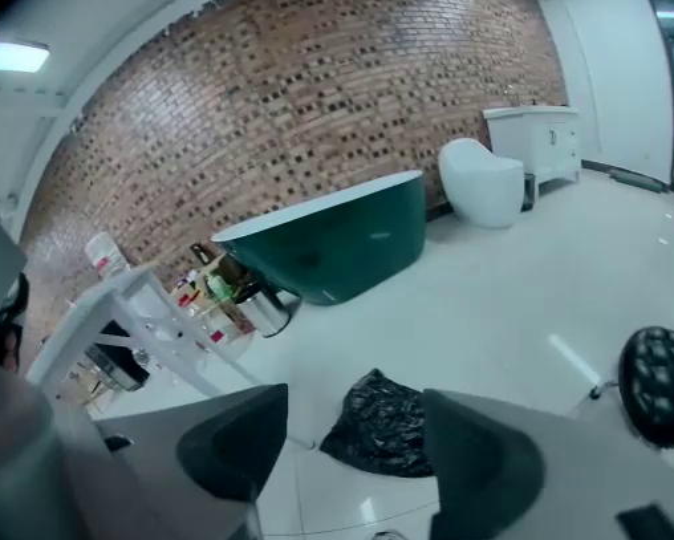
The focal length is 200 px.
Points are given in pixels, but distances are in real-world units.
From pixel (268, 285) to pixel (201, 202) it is 82 cm.
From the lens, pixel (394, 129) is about 127 cm away.
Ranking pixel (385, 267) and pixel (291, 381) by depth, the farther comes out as pixel (385, 267).
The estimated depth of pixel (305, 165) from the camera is 132 cm.
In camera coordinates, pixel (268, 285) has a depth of 121 cm.
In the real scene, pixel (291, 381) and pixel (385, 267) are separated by 78 cm, point to point.
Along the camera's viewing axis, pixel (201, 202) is 130 cm out.
